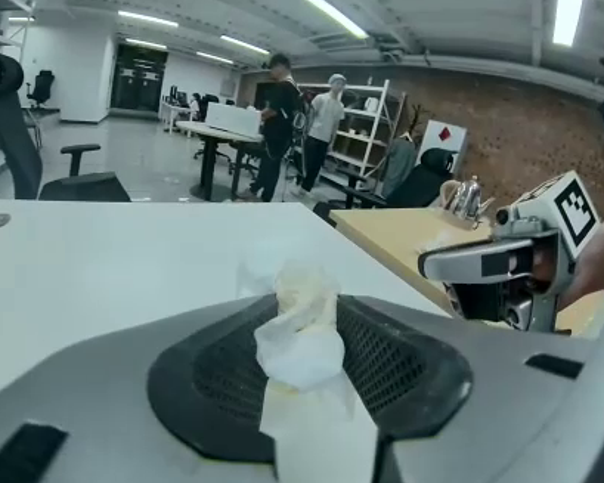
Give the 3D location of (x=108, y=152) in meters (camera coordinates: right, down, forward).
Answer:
(-2.997, -1.198, 2.605)

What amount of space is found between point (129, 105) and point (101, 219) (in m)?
6.60

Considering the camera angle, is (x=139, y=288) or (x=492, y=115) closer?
(x=139, y=288)

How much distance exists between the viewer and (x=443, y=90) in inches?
101.31

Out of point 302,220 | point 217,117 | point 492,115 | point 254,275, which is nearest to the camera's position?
point 254,275

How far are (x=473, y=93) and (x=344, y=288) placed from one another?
3732 mm

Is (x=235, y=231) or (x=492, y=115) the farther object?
(x=492, y=115)

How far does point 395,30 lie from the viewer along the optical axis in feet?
6.77

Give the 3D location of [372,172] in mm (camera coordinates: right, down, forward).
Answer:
(1217, -1151, 3557)

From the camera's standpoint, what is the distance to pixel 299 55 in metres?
4.34

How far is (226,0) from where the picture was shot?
207.8 centimetres

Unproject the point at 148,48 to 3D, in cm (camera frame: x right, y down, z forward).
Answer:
(-401.1, -464.7, 360.7)

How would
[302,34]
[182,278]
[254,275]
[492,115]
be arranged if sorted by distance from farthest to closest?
[302,34] > [492,115] > [254,275] > [182,278]

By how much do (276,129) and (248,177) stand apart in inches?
53.15

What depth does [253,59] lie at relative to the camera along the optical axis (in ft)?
13.78

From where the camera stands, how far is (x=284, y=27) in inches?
109.71

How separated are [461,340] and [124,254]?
396 mm

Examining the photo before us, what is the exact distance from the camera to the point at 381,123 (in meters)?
3.36

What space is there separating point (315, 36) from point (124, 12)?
383.8 cm

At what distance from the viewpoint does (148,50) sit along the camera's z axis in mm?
3650

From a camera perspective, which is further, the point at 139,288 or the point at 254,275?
the point at 254,275

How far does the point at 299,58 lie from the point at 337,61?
4.468 feet

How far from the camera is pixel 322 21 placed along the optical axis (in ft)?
8.35
